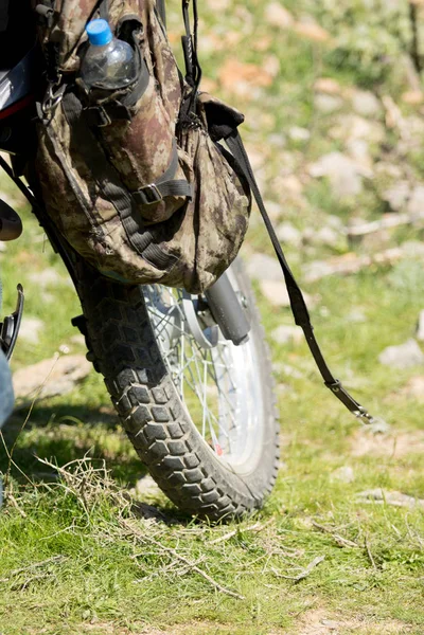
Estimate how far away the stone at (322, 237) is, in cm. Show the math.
Opposite edges: (303, 232), (339, 238)
Actual span ≈ 24.9 cm
Span in pixels = √((339 − 303)² + (238 − 232)²) = 36 px
Focal length ≈ 2010 px
Distance = focal length × actual span ÷ span in pixels = 2010 × 24.9 ÷ 36 = 1390.2 cm
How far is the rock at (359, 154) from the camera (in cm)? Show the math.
Opposite edges: (354, 139), (363, 172)
Actual span ≈ 27.5 cm
Span in pixels = √((363 − 354)² + (172 − 139)²) = 34 px
Distance = focal length × actual span ÷ span in pixels = 2010 × 27.5 ÷ 34 = 1625.7 cm
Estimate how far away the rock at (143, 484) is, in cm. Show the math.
Opposite edges: (131, 493), (152, 479)
Actual span ≈ 9.5 cm
Span in pixels = √((152 − 131)² + (493 − 479)²) = 25 px
Distance = focal length × actual span ÷ span in pixels = 2010 × 9.5 ÷ 25 = 763.8 cm
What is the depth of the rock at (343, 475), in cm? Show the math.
Opposite edges: (329, 477), (355, 477)
Actual span ≈ 10.1 cm
Span in pixels = 355 − 329 = 26 px
Distance = focal length × actual span ÷ span in pixels = 2010 × 10.1 ÷ 26 = 780.8 cm
